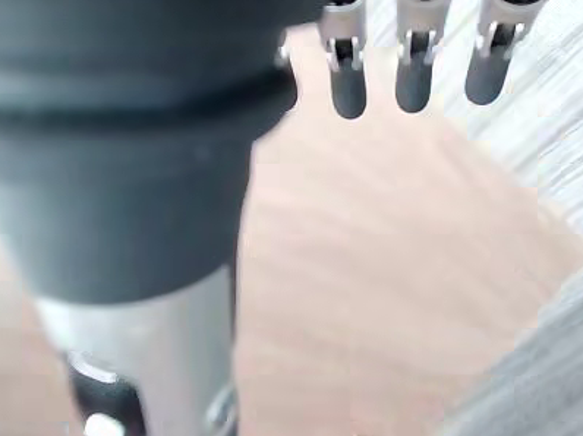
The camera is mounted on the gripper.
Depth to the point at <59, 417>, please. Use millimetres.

205 millimetres

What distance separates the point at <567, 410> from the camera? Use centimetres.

67.3 centimetres

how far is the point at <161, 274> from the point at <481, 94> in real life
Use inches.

6.1 inches

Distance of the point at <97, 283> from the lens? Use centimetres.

6.3 centimetres

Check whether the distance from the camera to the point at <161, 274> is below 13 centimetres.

yep

